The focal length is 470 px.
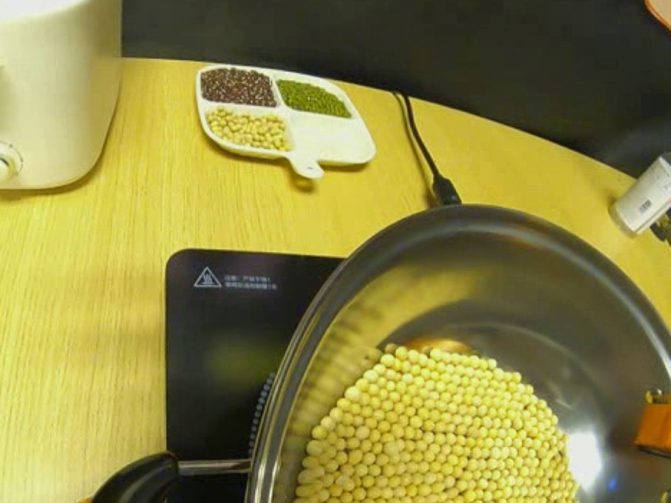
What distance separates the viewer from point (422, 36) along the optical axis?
462 mm

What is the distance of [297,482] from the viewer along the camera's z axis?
0.163 metres

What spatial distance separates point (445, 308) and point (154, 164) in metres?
0.230

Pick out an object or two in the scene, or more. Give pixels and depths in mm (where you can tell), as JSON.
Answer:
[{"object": "steel pot", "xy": [482, 268], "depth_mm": 220}, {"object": "white toaster", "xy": [10, 68], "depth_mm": 176}, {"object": "black induction cooktop", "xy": [224, 353], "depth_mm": 190}, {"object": "black cable", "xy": [417, 152]}]

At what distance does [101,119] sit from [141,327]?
0.170m

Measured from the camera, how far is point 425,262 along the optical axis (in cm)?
19.9

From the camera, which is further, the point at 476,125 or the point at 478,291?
the point at 476,125

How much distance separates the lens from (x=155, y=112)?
35.5 cm

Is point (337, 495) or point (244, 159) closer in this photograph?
point (337, 495)

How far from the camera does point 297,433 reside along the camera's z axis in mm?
172

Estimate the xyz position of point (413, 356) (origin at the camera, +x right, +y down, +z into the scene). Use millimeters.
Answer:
(40, 56, 218)

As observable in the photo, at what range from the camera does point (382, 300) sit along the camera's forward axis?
0.649 ft

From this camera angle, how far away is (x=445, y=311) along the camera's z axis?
22.7cm

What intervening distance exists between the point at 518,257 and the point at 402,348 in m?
0.079

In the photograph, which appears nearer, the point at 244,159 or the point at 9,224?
the point at 9,224

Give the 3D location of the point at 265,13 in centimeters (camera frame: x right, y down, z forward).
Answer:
(-4.7, -28.3, 41.6)

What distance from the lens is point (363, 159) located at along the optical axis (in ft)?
1.292

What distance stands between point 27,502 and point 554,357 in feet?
0.976
